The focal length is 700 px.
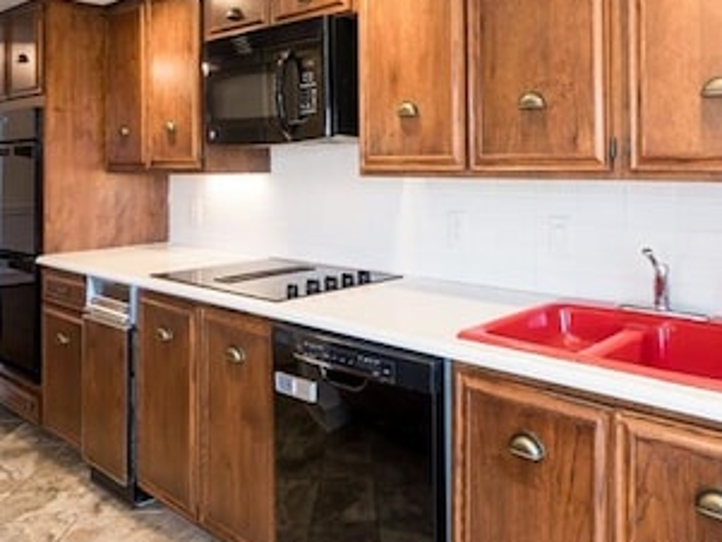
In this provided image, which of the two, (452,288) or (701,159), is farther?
(452,288)

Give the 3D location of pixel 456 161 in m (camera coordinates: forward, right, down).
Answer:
(2.05, 0.29, -0.33)

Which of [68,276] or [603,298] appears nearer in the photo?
[603,298]

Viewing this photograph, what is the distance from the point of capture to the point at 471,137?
2007mm

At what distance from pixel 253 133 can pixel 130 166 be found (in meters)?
1.11

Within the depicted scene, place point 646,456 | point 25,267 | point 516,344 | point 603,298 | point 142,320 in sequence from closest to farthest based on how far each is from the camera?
1. point 646,456
2. point 516,344
3. point 603,298
4. point 142,320
5. point 25,267

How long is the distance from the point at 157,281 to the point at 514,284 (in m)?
1.33

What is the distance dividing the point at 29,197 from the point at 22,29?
0.84m

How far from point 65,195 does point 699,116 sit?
3.06 m

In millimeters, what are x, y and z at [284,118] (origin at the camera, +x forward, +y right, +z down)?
(2504, -260, -543)

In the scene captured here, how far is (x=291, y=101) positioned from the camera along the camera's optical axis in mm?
2470

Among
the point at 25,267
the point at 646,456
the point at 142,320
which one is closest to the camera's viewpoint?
the point at 646,456

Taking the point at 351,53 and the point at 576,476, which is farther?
the point at 351,53

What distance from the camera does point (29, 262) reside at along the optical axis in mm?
3704

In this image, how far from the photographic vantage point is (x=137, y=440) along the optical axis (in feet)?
9.79

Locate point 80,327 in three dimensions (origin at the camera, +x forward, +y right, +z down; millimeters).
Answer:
(3269, -1180, 225)

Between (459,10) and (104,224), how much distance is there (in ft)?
8.09

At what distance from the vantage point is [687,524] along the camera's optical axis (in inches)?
52.0

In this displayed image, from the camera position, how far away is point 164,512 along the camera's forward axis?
3034 mm

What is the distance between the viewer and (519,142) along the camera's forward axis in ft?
6.17

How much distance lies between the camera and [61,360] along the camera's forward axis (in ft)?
11.3

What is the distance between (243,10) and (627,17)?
1674 mm

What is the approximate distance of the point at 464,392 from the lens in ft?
5.56
